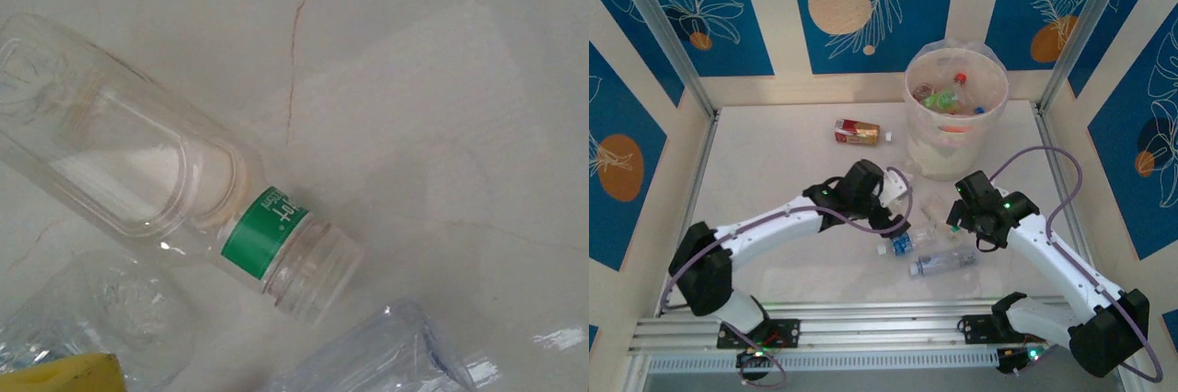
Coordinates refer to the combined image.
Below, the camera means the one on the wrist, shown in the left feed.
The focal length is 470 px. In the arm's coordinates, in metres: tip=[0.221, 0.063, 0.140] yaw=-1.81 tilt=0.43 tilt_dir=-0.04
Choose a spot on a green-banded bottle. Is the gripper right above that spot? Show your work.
Green-banded bottle: pixel (149, 179)
Going straight down, the gripper lands at: (378, 271)
Gap right in the picture ≈ -0.082 m
Gap up in the picture ≈ 0.042 m
Picture right, in the arm's axes = (cos(yaw), sin(yaw)) = (cos(-1.81), sin(-1.81)) = (-0.237, -0.972)
Picture up, in the arm's axes = (-sin(yaw), cos(yaw)) = (0.972, -0.237)
Move = gap right × picture right + gap up × picture up = -0.082 × (-0.237, -0.972) + 0.042 × (0.972, -0.237) = (0.060, 0.070) m
Target = tip + move = (0.221, 0.063) + (0.060, 0.070) = (0.281, 0.133) m
Distance to move = √(0.060² + 0.070²) = 0.092 m
Lined up (within 0.02 m)? 0.092 ≥ 0.02, so no
